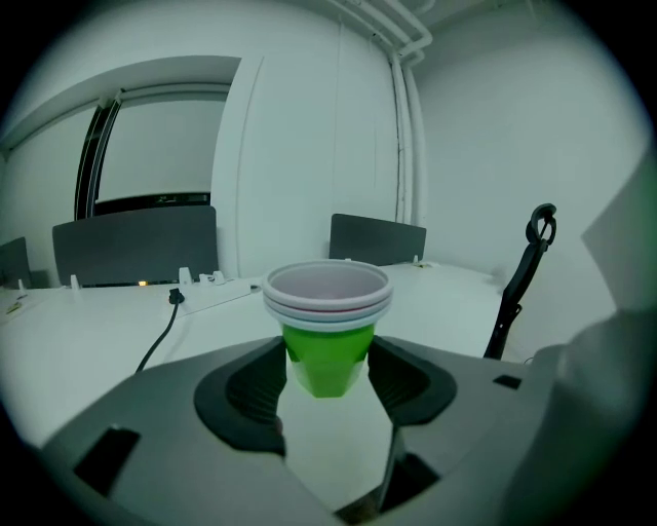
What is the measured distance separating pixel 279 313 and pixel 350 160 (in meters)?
0.881

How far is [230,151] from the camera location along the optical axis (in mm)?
446

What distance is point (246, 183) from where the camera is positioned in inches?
20.30

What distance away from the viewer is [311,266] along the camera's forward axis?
0.338ft

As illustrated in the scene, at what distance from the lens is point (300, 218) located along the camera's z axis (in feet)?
2.151

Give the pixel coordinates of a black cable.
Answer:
(161, 338)

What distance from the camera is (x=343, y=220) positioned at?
638mm

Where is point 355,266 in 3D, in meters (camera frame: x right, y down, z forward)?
(0.018, 0.003, 0.101)

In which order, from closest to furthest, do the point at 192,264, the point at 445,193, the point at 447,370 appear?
the point at 447,370, the point at 192,264, the point at 445,193

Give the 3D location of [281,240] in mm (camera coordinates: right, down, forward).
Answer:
(-196, -91, 633)

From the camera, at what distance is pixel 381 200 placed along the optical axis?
89.5cm

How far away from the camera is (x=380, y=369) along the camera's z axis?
77 mm

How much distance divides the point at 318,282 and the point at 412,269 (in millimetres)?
839

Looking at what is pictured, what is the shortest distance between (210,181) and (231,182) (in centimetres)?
22.8

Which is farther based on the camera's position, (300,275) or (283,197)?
(283,197)

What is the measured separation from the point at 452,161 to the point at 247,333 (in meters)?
1.514

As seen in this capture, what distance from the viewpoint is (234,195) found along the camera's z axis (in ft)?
1.623

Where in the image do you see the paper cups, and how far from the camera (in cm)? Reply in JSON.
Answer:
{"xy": [329, 327], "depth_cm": 6.4}

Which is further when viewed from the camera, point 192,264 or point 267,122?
point 267,122
